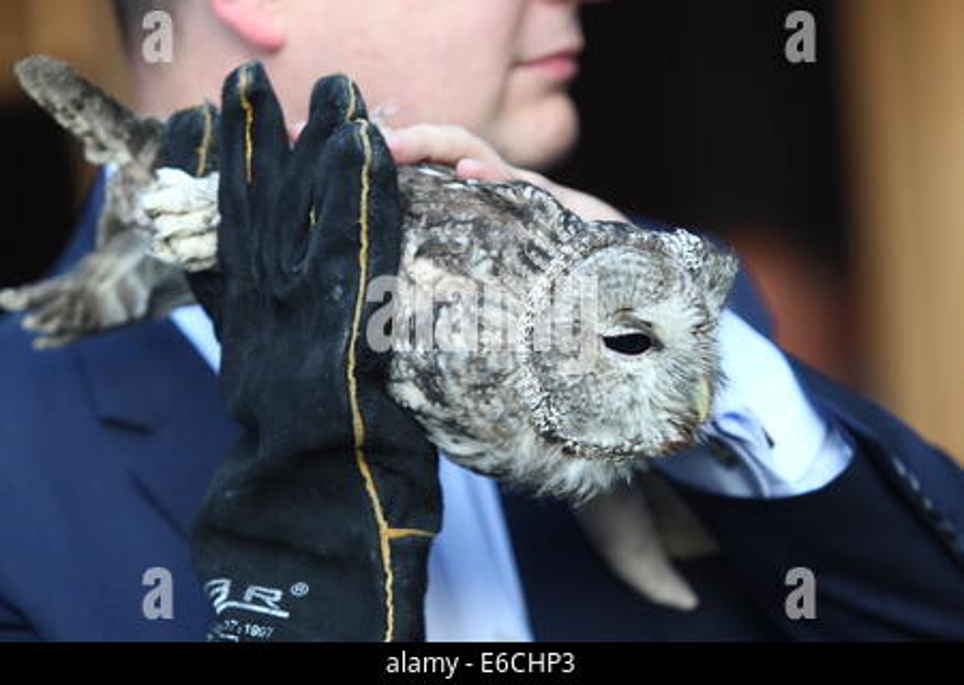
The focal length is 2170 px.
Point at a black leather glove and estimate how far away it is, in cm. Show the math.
Position in the image: (309, 386)
Edge pixels: (258, 65), (326, 638)
Size in the image = sqrt((326 - 258)**2 + (638 - 65)**2) = 577 px
Real size ~ 26.0 cm
Distance from the camera = focal length * real size / size in the image = 2170 * 26.0 / 577 = 97.8 cm
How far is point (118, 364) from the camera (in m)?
1.232
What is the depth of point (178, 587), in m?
1.141
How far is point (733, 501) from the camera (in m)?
1.147
